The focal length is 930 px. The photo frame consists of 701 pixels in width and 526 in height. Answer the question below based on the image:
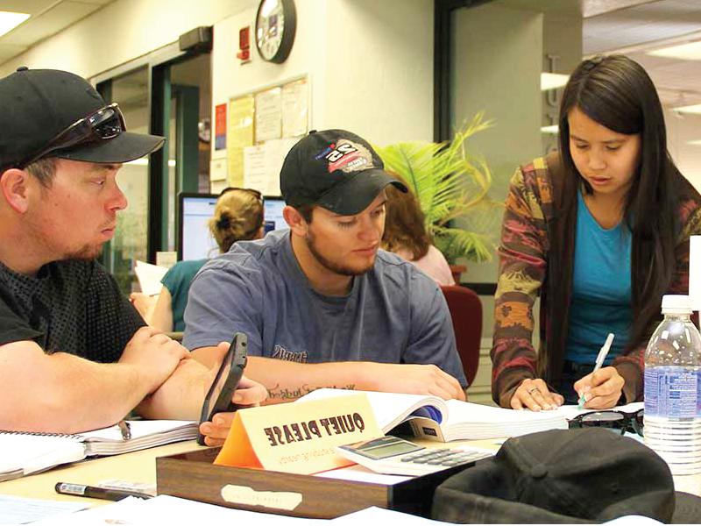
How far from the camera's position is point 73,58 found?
7539 mm

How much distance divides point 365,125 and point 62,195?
309 centimetres

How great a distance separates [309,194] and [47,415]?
756mm

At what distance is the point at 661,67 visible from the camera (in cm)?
434

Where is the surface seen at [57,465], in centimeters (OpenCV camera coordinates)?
(-38, 27, 122)

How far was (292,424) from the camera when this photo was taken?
106 centimetres

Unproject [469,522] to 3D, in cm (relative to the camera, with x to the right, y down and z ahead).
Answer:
(10, 23, 82)

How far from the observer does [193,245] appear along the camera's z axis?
3945 mm

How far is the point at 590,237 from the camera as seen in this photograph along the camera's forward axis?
195 cm

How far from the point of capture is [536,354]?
191 centimetres

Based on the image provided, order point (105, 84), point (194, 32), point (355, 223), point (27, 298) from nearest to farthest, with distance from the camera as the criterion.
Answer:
point (27, 298), point (355, 223), point (194, 32), point (105, 84)

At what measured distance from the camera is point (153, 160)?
649 centimetres

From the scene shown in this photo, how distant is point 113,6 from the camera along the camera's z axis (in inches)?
267

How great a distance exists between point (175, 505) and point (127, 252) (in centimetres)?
636

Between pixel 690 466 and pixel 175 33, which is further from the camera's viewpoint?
pixel 175 33

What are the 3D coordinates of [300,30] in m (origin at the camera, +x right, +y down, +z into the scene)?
(-0.25, -1.15, 4.60)

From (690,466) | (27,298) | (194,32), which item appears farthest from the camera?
(194,32)

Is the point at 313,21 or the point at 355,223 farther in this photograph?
the point at 313,21

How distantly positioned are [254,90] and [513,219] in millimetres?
3181

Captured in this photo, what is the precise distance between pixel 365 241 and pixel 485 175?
2.75 meters

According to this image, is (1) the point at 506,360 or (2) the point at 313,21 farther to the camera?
(2) the point at 313,21

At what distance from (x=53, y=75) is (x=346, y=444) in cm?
88

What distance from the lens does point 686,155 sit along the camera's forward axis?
3.84 m
